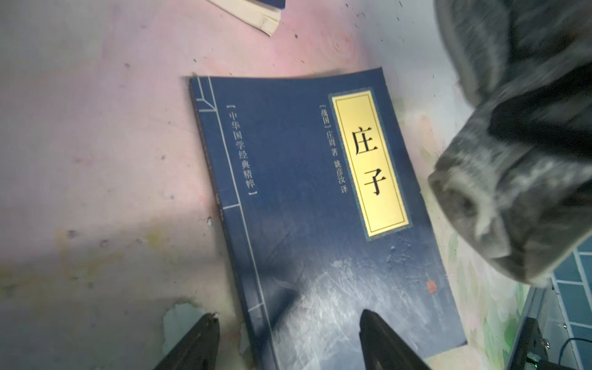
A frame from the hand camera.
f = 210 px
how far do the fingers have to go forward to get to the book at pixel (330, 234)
1.5 inches
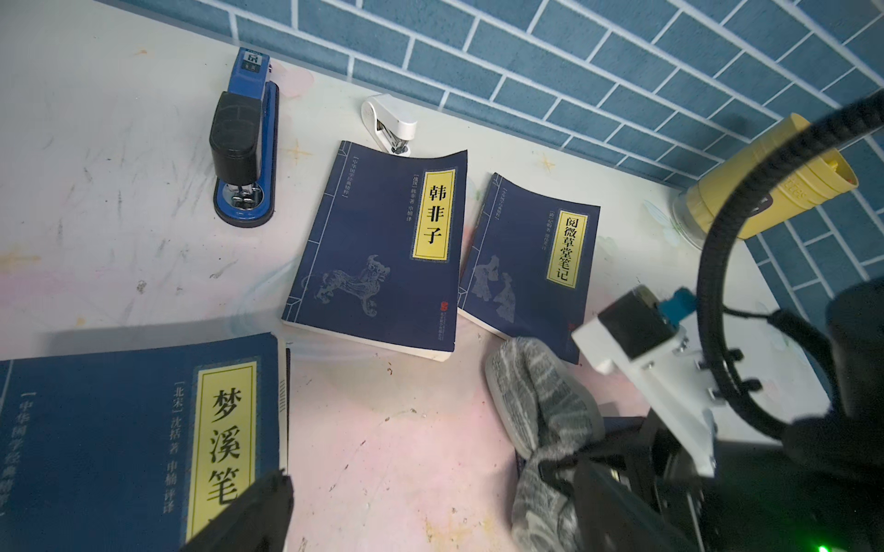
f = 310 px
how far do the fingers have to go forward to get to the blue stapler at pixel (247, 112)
7.3 inches
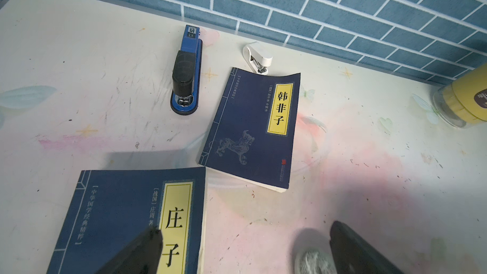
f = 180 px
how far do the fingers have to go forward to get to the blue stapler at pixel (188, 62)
7.9 inches
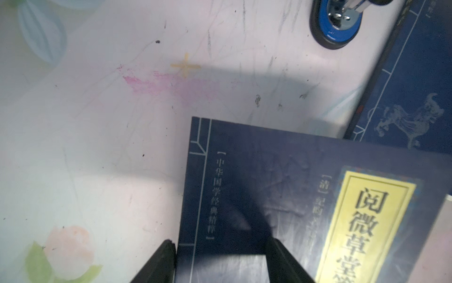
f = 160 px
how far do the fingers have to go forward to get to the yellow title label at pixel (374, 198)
0.3 inches
